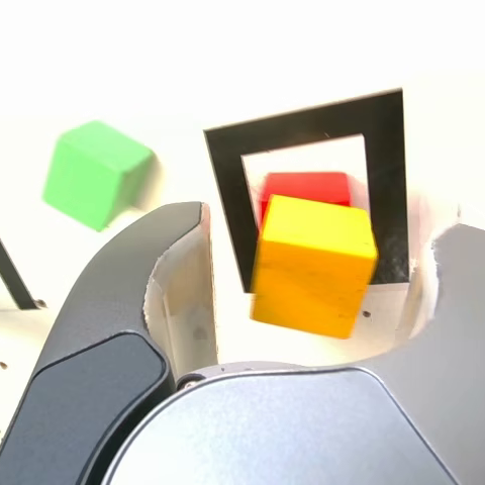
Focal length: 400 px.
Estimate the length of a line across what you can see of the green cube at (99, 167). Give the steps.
Physical size ≈ 5.4 cm
Edge pixels: (74, 218), (118, 130)
Apparent size = sqrt((118 - 74)^2 + (218 - 130)^2) = 98 px
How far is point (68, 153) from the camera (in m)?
0.192
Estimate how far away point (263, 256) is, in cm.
14.7
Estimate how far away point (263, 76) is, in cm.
19.1
